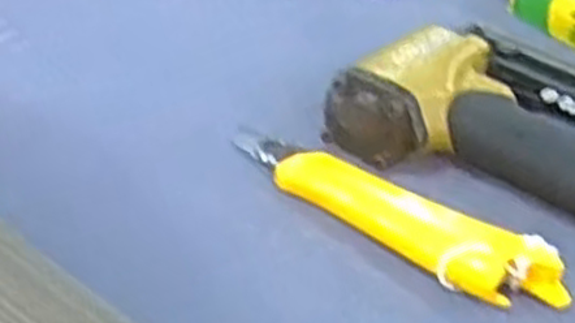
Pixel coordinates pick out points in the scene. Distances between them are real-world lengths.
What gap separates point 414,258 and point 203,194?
10.4 centimetres

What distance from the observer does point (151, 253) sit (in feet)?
1.307

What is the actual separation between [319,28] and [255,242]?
21.2 centimetres

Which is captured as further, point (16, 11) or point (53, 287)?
point (16, 11)

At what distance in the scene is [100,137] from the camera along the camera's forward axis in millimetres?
468

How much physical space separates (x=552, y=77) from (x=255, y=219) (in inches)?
7.81

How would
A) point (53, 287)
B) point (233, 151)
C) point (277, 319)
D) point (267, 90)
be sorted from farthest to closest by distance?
1. point (267, 90)
2. point (233, 151)
3. point (277, 319)
4. point (53, 287)

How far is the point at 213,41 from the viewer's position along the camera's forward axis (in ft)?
1.804

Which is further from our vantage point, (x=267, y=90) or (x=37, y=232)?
(x=267, y=90)

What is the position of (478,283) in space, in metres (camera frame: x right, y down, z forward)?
(0.079, 0.051, 0.384)

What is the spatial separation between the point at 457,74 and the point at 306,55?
0.112m

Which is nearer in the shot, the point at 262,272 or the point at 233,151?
the point at 262,272

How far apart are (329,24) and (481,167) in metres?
0.166

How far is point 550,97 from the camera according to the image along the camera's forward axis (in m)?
0.504

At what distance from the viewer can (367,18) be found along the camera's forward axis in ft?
1.945

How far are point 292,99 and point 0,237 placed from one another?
233 millimetres

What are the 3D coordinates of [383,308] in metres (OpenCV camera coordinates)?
(0.040, 0.061, 0.382)

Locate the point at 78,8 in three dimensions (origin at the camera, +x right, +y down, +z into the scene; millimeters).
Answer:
(-133, -98, 564)

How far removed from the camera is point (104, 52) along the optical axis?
531 millimetres

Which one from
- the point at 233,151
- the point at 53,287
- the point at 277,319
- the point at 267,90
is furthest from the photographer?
the point at 267,90

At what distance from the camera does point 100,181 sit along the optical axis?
43.9 centimetres

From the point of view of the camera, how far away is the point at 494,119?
0.468 meters

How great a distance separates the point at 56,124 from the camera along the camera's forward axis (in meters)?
0.476
